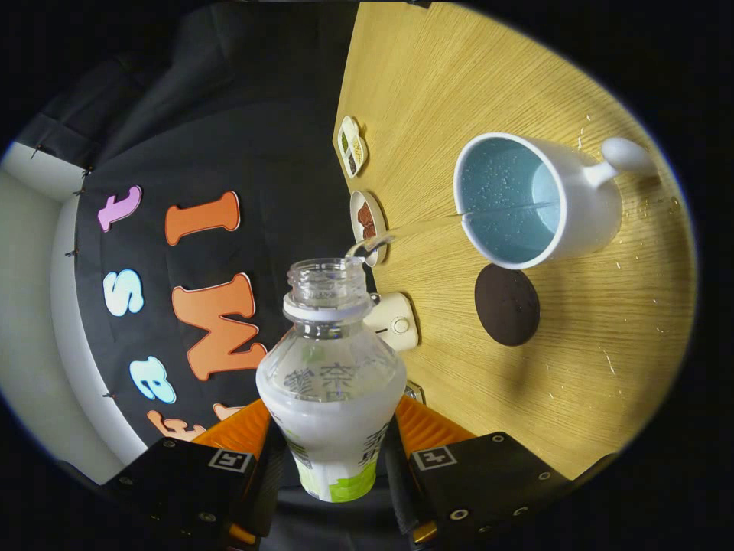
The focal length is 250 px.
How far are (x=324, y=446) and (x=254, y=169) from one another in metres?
0.899

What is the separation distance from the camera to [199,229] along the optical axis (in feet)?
2.209

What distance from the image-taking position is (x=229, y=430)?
0.079 metres

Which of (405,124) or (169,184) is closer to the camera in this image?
(405,124)

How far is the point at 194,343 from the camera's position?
636 millimetres

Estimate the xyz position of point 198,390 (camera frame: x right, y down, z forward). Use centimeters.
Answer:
(-55.8, 45.0, 62.1)

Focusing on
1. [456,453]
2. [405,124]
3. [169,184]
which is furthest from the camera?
[169,184]

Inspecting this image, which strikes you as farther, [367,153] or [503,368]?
[367,153]

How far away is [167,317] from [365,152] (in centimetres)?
81.1

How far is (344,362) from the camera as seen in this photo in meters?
0.084

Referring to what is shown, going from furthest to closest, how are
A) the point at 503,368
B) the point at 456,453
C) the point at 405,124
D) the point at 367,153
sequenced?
the point at 367,153 > the point at 405,124 > the point at 503,368 > the point at 456,453

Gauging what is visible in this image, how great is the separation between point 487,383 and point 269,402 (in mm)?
291

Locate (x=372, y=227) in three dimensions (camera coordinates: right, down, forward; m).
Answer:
(0.014, -0.115, 0.517)

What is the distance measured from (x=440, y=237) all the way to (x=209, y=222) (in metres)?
0.716

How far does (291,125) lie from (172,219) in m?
0.596

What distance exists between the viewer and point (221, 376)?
2.108 ft

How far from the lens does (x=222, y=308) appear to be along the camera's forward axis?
662 mm

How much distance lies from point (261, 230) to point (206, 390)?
646 mm

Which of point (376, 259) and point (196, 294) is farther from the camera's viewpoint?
point (196, 294)

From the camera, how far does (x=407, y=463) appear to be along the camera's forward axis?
67 mm

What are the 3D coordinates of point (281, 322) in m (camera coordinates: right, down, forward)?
(-0.249, 0.159, 0.696)

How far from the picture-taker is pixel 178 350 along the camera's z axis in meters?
0.621

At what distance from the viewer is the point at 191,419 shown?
0.598 meters
